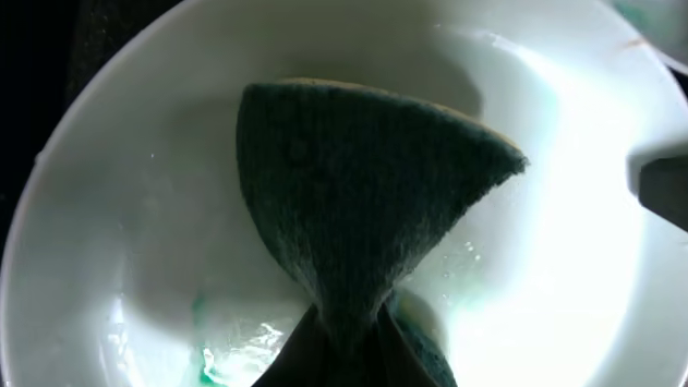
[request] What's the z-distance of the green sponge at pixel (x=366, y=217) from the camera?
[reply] 76 mm
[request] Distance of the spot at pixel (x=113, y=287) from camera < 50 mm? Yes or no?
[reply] no
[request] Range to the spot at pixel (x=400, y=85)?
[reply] 97 mm
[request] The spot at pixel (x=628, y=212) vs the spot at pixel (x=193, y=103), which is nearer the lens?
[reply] the spot at pixel (x=193, y=103)
